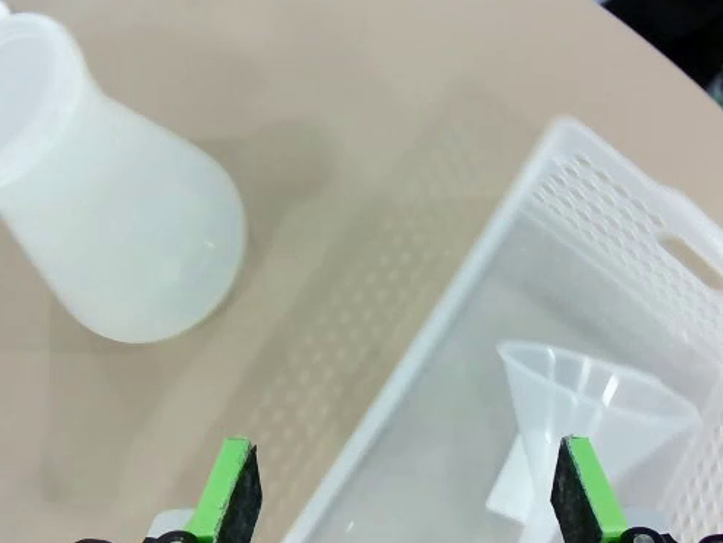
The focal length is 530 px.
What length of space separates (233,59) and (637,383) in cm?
29.8

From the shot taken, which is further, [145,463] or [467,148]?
[467,148]

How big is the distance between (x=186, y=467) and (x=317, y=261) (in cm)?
12.6

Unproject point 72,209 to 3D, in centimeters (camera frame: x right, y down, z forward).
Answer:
(-8.2, -1.8, 13.5)

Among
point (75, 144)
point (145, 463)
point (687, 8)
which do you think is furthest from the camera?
point (687, 8)

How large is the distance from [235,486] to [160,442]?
0.161 meters

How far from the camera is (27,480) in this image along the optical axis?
23.8 cm

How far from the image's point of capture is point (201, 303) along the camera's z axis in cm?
24.2

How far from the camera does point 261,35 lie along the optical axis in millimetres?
293

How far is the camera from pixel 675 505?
0.850 feet

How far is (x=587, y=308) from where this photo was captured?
28.3 cm

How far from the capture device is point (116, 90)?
27.9cm

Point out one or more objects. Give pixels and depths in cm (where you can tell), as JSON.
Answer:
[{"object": "frosted-clear conical flask", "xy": [85, 216]}, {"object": "white perforated plastic basket", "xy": [626, 195], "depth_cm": 23.0}, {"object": "clear plastic funnel", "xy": [591, 408]}]

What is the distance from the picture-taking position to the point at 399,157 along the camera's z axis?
28.7cm

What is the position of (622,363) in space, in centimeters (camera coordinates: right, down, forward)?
(15.1, 5.2, 27.9)

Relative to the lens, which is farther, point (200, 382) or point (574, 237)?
point (574, 237)

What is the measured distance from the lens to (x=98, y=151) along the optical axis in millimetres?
132

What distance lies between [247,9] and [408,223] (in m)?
0.167
